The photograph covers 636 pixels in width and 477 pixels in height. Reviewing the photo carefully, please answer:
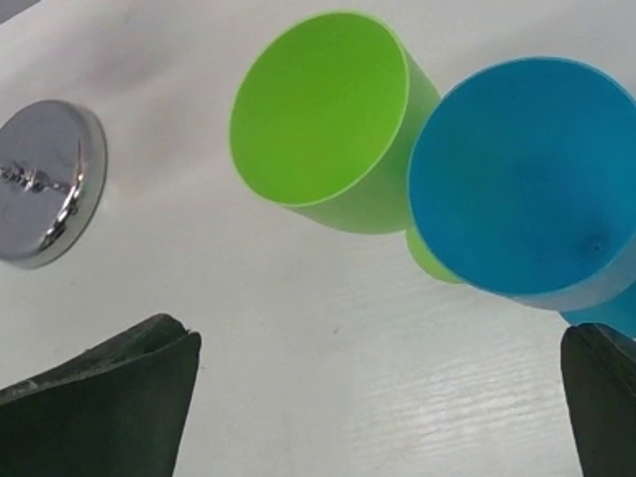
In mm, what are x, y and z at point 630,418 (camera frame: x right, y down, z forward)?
(49, 28, 105)

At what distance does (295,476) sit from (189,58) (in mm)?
336

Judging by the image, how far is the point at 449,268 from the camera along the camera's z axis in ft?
0.757

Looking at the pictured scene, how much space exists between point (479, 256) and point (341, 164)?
3.90 inches

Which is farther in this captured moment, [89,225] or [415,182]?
[89,225]

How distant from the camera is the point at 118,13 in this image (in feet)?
2.117

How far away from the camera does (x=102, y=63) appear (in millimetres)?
639

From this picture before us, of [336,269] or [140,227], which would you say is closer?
[336,269]

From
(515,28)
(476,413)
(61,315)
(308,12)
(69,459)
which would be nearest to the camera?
(69,459)

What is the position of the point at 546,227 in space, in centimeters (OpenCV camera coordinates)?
(10.1, -0.5, 30.5)

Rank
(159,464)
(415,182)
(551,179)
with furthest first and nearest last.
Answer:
(551,179), (415,182), (159,464)

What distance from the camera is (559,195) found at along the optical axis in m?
0.300

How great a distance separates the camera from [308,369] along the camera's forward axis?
1.463 feet

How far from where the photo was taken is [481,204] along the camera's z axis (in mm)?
280

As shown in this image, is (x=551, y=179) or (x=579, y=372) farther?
(x=551, y=179)

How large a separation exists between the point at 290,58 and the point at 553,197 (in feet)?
0.419

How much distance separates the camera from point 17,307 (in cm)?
61.6

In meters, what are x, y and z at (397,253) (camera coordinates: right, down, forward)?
(0.050, 0.009, 0.433)

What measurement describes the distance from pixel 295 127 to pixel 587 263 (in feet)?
0.478

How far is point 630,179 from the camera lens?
26.9 centimetres

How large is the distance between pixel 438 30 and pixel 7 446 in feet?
1.385

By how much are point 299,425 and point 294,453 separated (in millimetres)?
17

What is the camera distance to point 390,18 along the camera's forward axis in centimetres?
48.0
